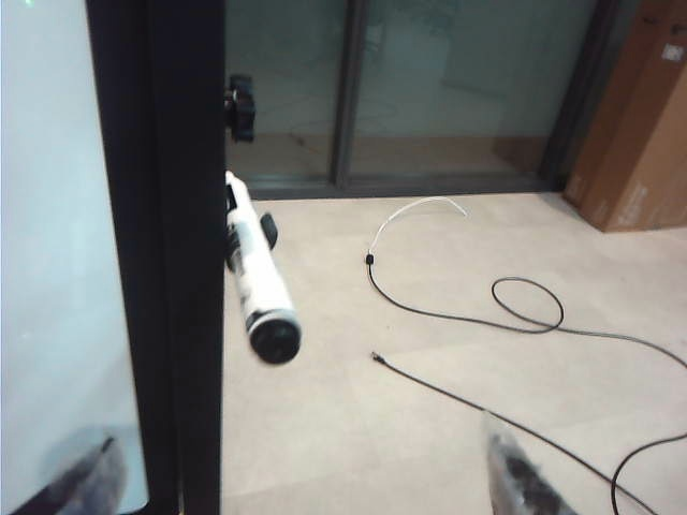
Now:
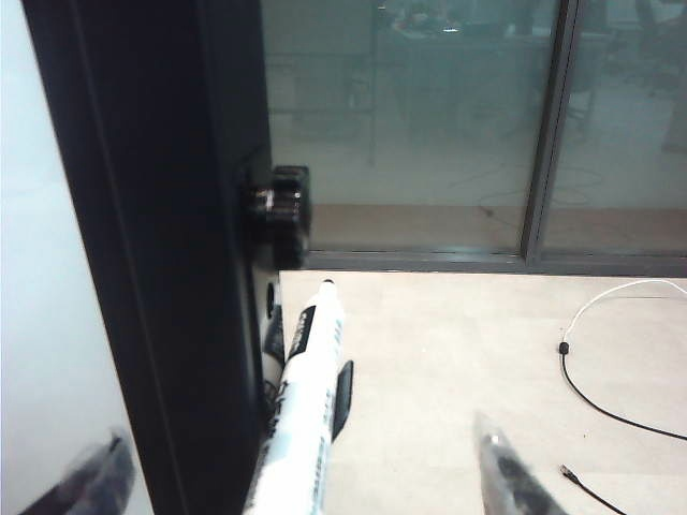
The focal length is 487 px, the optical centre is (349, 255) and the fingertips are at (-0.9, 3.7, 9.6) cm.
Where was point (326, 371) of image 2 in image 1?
[255, 217]
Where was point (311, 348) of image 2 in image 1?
[239, 205]
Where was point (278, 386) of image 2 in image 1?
[227, 227]
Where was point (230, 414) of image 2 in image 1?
[210, 237]
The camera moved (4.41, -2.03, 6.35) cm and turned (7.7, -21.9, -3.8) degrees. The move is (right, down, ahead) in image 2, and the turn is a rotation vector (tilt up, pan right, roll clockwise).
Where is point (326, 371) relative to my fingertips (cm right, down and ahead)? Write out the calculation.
Same point in image 1: (255, 217)
Lens distortion: small
With the camera's turn undone = (255, 217) rotated by (-7.7, 21.9, 3.8) degrees = (444, 283)
Parallax in x = 444 - 326 = 118 px
Pixels from centre = 444 - 349 = 95 px
Depth = (focal length × move right - pixels from centre × move ahead) / parallax = (487 × 4.41 - 95 × 6.35) / 118 = (2147.67 - 603.25) / 118 = 1544.42 / 118 = 13.1 cm
Right of the camera = (x - centre x) × depth / focal length = (326 - 349) × 13.1 / 487 = -0.6 cm
Down from the camera = (y - centre y) × depth / focal length = (371 - 255) × 13.1 / 487 = 3.1 cm
From the fingertips = (right, down, depth) - fingertips = (-0.6, 3.1, 13.1) - (-0.9, 3.7, 9.6) = (0.3, -0.6, 3.5) cm
Between the fingers? no
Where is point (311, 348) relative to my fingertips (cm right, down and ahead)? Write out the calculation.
Same point in image 1: (239, 205)
Lens distortion: small
With the camera's turn undone = (239, 205) rotated by (-7.7, 21.9, 3.8) degrees = (429, 271)
Parallax in x = 429 - 311 = 118 px
Pixels from centre = 429 - 349 = 80 px
Depth = (focal length × move right - pixels from centre × move ahead) / parallax = (487 × 4.41 - 80 × 6.35) / 118 = (2147.67 - 508) / 118 = 1639.67 / 118 = 13.9 cm
Right of the camera = (x - centre x) × depth / focal length = (311 - 349) × 13.9 / 487 = -1.1 cm
Down from the camera = (y - centre y) × depth / focal length = (348 - 255) × 13.9 / 487 = 2.7 cm
From the fingertips = (right, down, depth) - fingertips = (-1.1, 2.7, 13.9) - (-0.9, 3.7, 9.6) = (-0.2, -1.0, 4.3) cm
Between the fingers? no
